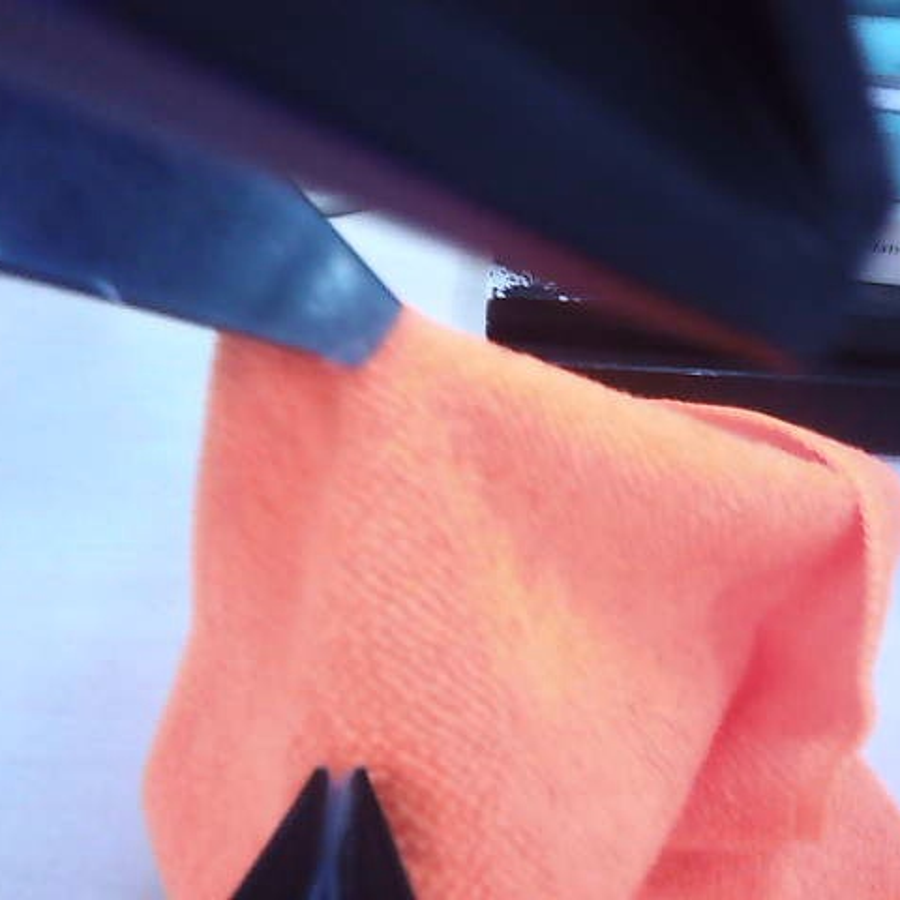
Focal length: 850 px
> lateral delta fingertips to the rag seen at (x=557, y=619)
30 millimetres right
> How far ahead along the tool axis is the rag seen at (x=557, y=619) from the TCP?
about 38 millimetres
